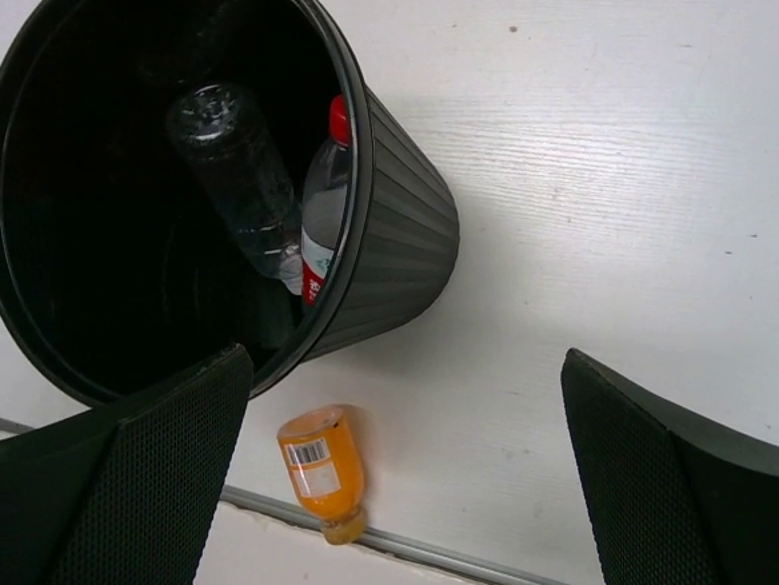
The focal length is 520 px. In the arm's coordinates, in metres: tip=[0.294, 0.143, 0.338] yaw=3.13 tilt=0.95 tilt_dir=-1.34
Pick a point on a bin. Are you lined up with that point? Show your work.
Bin: pixel (126, 279)
Spot straight below the gripper: (538, 324)
Offset right in the image ≈ -0.252 m
Offset up in the image ≈ 0.032 m
Image right, in the arm's axes = (cos(yaw), sin(yaw)) = (cos(3.13), sin(3.13)) = (-1.000, 0.012)
Image up, in the arm's axes = (-sin(yaw), cos(yaw)) = (-0.012, -1.000)
Move = offset right × image right + offset up × image up = -0.252 × (-1.000, 0.012) + 0.032 × (-0.012, -1.000) = (0.252, -0.035) m
Target = tip + move = (0.294, 0.143) + (0.252, -0.035) = (0.546, 0.108) m
Length of the move = √(0.252² + (-0.035)²) = 0.254 m
Lined up (within 0.02 m)? 0.254 ≥ 0.02, so no
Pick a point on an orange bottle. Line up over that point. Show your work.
Orange bottle: pixel (315, 442)
Spot straight below the gripper: (538, 324)
Offset right in the image ≈ -0.180 m
Offset up in the image ≈ -0.102 m
Image right, in the arm's axes = (cos(yaw), sin(yaw)) = (cos(3.13), sin(3.13)) = (-1.000, 0.012)
Image up, in the arm's axes = (-sin(yaw), cos(yaw)) = (-0.012, -1.000)
Move = offset right × image right + offset up × image up = -0.180 × (-1.000, 0.012) + (-0.102) × (-0.012, -1.000) = (0.181, 0.100) m
Target = tip + move = (0.294, 0.143) + (0.181, 0.100) = (0.475, 0.243) m
Length of the move = √(0.181² + 0.100²) = 0.207 m
Already lined up (within 0.02 m)? 0.207 ≥ 0.02, so no
